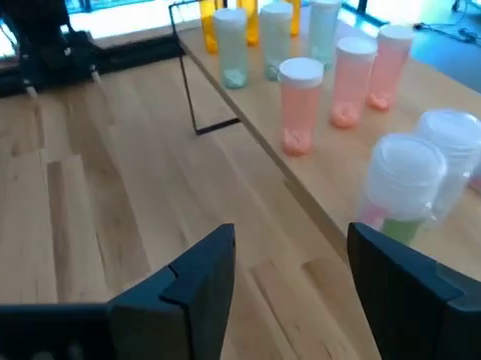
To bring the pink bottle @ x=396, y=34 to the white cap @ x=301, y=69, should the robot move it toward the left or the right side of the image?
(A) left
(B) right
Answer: A
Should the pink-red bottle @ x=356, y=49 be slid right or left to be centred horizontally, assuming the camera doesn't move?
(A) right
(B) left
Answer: B
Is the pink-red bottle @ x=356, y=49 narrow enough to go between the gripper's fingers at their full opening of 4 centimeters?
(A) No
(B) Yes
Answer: B
